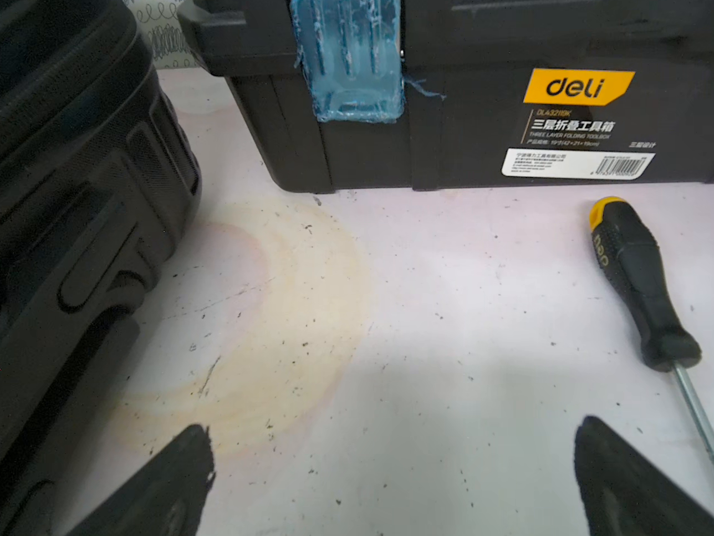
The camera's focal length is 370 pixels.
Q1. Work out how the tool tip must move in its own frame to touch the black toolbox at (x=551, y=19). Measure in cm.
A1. right 6.9 centimetres, up 9.2 centimetres, forward 11.7 centimetres

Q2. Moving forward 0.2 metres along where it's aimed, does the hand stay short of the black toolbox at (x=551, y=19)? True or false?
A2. false

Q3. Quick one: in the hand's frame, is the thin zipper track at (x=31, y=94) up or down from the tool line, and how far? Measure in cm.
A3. up 7.1 centimetres

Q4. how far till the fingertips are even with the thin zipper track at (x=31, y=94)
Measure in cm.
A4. 6.3 centimetres

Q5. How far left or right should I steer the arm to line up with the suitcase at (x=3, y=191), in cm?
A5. left 11.9 centimetres

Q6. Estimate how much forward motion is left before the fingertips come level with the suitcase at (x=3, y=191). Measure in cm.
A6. 4.4 centimetres

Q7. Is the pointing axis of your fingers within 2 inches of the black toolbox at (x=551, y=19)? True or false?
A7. false

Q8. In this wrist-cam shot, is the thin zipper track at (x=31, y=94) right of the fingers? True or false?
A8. false

